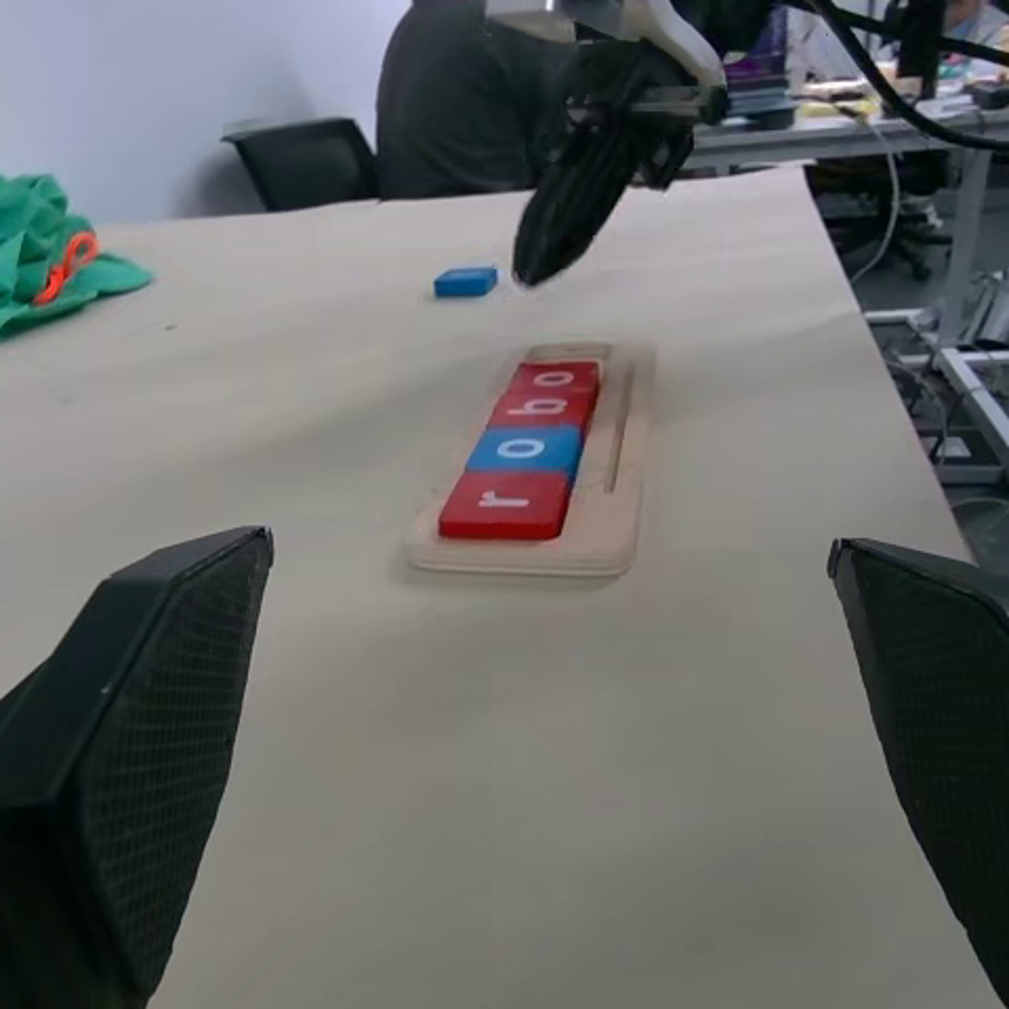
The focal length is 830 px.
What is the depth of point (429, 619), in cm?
20.6
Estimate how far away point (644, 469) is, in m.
0.240
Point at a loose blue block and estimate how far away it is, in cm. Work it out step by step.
Location: (465, 280)
Endpoints: (434, 282), (497, 282)
Size in pixels = 497 - 434 = 63 px
True size ≈ 3.5 cm
Depth = focal length · true size / size in pixels = 830 · 3.5 / 63 = 46.1 cm
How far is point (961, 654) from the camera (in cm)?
7.4
